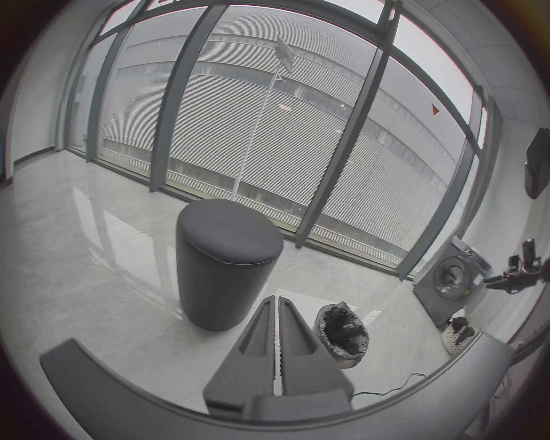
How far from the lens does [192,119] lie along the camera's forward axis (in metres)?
1.01

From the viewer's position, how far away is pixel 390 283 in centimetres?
130.0

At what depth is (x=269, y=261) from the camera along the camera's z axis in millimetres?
367

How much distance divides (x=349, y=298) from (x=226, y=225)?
1.03m

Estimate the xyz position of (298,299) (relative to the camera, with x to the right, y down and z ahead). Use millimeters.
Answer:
(137, 468, 815)

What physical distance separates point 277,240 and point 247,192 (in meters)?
0.92

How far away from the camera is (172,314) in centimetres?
47.8

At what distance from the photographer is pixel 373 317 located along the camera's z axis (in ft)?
2.70

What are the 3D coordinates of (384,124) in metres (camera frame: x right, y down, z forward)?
(0.889, -0.777, 0.899)

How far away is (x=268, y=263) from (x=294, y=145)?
101.0 centimetres

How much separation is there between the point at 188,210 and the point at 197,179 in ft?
3.38

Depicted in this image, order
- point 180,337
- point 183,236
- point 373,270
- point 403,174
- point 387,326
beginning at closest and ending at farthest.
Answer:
point 183,236 < point 180,337 < point 387,326 < point 403,174 < point 373,270

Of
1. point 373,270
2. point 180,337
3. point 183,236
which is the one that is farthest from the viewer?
point 373,270

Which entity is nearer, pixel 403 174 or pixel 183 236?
pixel 183 236

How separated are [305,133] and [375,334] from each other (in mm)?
1512

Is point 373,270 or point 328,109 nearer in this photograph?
point 328,109

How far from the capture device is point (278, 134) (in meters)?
1.05

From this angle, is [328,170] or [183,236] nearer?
[183,236]

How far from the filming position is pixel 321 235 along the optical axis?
4.629 ft

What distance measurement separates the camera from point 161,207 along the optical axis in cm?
104.0

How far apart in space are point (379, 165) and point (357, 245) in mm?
821

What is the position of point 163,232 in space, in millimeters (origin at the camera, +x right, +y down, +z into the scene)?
(-741, 81, 839)

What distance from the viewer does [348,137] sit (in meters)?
0.93
